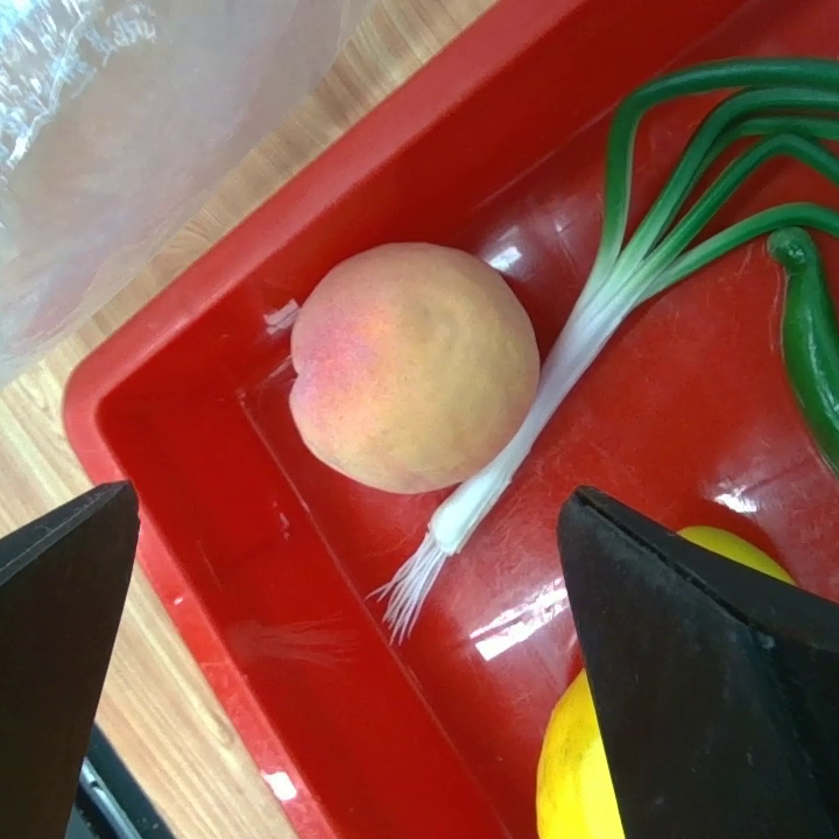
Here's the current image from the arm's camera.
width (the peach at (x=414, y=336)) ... 7.0 cm
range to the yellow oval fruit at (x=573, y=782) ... 20.9 cm
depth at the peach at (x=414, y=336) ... 19.2 cm
